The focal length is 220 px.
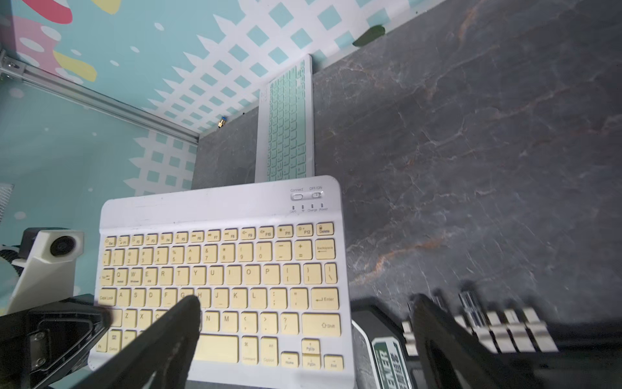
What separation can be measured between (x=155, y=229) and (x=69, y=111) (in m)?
0.603

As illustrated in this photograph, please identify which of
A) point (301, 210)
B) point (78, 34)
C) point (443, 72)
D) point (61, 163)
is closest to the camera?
point (301, 210)

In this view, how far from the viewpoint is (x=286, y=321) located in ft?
0.519

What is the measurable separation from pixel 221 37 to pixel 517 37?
1.412 ft

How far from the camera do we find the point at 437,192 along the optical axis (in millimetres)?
238

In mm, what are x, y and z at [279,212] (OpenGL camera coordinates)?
(-21, -17, -175)

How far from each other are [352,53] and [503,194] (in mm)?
285

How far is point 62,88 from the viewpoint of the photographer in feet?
1.713

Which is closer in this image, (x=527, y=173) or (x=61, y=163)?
(x=527, y=173)

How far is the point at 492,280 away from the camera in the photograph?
195 mm

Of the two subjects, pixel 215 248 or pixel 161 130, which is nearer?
pixel 215 248

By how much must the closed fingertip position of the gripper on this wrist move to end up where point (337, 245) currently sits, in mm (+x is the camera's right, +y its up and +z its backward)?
(22, 13, -62)

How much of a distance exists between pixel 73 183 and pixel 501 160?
2.736 ft

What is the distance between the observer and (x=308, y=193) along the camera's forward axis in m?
0.170

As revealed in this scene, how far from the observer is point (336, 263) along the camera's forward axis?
155mm

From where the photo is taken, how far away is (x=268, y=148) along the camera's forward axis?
0.448 metres

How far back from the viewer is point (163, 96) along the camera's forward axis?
579 mm

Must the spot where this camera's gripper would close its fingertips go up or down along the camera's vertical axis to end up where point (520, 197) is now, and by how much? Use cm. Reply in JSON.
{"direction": "up", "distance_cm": 4.3}

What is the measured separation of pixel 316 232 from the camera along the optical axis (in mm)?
163

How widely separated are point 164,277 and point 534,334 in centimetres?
30.5

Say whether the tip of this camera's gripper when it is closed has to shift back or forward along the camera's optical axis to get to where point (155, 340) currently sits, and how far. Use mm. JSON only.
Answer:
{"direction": "back", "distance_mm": 25}

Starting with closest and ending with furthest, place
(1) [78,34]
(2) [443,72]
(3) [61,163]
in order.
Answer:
(2) [443,72], (1) [78,34], (3) [61,163]

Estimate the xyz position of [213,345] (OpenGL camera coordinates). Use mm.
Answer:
(-72, -115, -172)

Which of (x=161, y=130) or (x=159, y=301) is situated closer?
(x=159, y=301)

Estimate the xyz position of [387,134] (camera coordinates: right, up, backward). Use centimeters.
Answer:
(10.9, 6.8, -28.9)

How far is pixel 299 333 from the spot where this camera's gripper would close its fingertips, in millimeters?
74

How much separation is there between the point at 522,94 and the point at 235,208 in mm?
287
